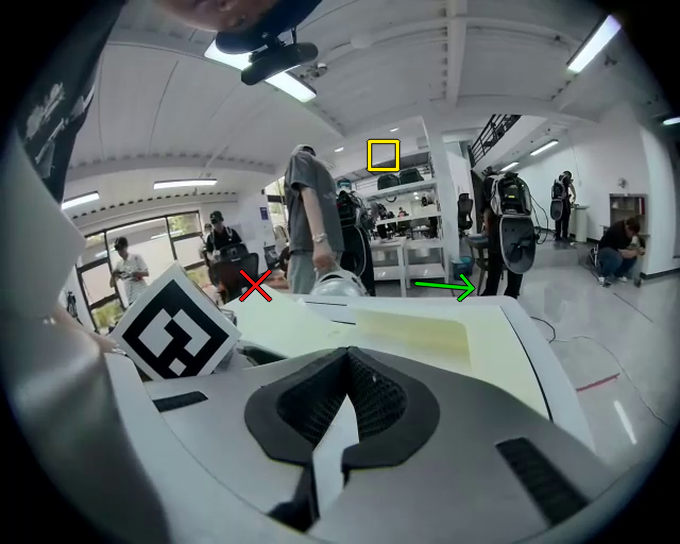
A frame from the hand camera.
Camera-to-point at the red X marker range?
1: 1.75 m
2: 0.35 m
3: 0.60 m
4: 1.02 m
1
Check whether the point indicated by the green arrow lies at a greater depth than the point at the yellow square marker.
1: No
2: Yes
1
